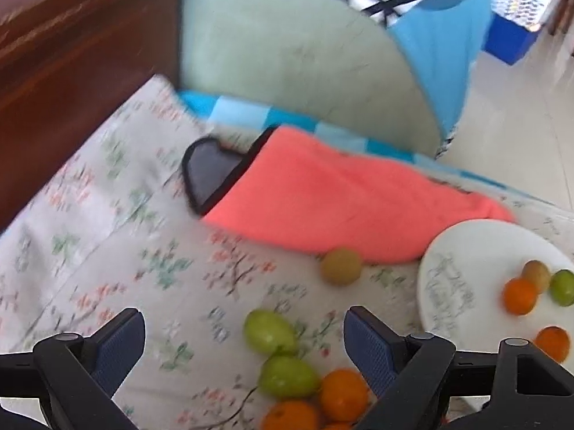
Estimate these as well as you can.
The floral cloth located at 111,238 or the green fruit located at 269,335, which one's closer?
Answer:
The closer one is the green fruit.
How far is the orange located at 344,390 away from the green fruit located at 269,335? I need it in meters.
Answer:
Close to 0.056 m.
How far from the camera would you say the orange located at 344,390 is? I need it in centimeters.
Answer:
About 22.9 cm from the camera.
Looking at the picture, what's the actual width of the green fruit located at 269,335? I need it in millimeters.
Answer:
About 32 mm.
